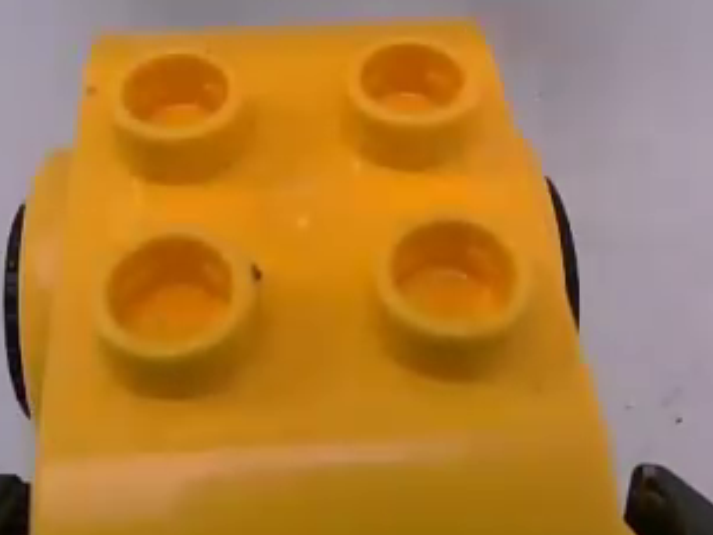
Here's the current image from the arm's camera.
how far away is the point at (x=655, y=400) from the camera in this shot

12.2 centimeters

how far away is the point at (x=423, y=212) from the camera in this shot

6.8 centimeters

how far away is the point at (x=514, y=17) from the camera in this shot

16.5 centimeters

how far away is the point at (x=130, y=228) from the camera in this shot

6.6 centimeters

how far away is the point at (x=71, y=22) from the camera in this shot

16.2 centimeters

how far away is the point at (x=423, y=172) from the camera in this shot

7.0 centimeters

